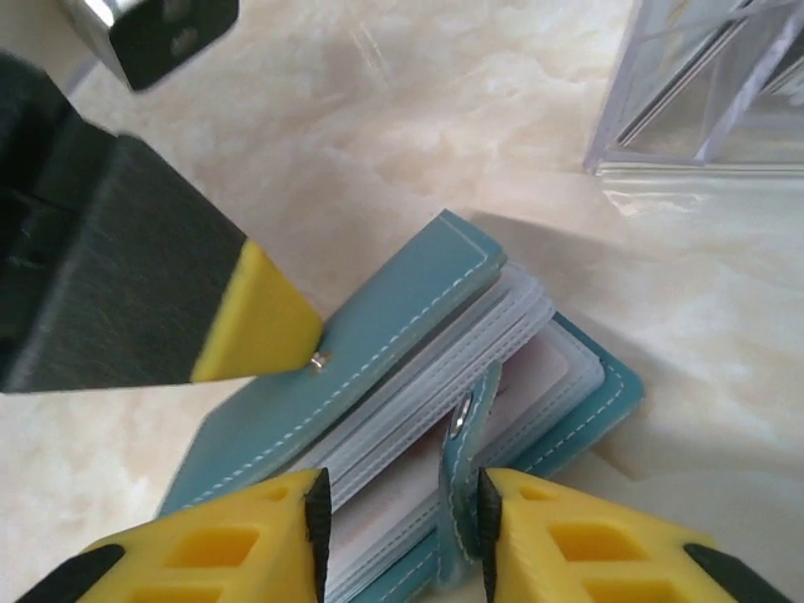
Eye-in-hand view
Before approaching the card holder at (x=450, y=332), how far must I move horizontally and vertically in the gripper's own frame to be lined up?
Go 10 millimeters right and 20 millimeters up.
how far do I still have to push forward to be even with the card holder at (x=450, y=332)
26 millimeters ahead.
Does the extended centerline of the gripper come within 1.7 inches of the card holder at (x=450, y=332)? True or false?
True
